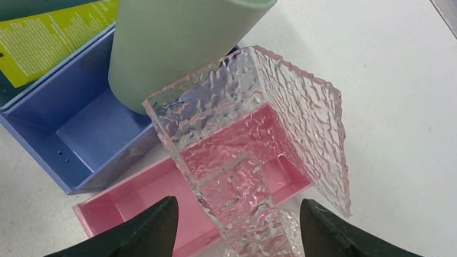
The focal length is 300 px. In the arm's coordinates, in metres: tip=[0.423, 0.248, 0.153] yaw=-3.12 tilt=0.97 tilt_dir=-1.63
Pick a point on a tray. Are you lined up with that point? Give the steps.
Tray: pixel (161, 180)
Going straight down, the gripper lands at: (237, 206)
Offset right in the image ≈ -0.056 m
Offset up in the image ≈ 0.020 m
Image right, in the arm's axes = (cos(yaw), sin(yaw)) = (cos(-3.12), sin(-3.12)) = (-1.000, -0.022)
Image up, in the arm's axes = (-sin(yaw), cos(yaw)) = (0.022, -1.000)
Move = offset right × image right + offset up × image up = -0.056 × (-1.000, -0.022) + 0.020 × (0.022, -1.000) = (0.056, -0.019) m
Target = tip + move = (0.423, 0.248) + (0.056, -0.019) = (0.479, 0.229) m
Distance to move = √(0.056² + (-0.019)²) = 0.059 m
Lined up (within 0.02 m)? 0.059 ≥ 0.02, so no
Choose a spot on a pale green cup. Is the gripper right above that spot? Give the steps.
Pale green cup: pixel (174, 29)
Going straight down, the gripper lands at: (237, 206)
Offset right in the image ≈ -0.034 m
Offset up in the image ≈ 0.094 m
Image right, in the arm's axes = (cos(yaw), sin(yaw)) = (cos(-3.12), sin(-3.12)) = (-1.000, -0.022)
Image up, in the arm's axes = (-sin(yaw), cos(yaw)) = (0.022, -1.000)
Move = offset right × image right + offset up × image up = -0.034 × (-1.000, -0.022) + 0.094 × (0.022, -1.000) = (0.036, -0.093) m
Target = tip + move = (0.423, 0.248) + (0.036, -0.093) = (0.459, 0.155) m
Distance to move = √(0.036² + (-0.093)²) = 0.100 m
Lined up (within 0.02 m)? 0.100 ≥ 0.02, so no
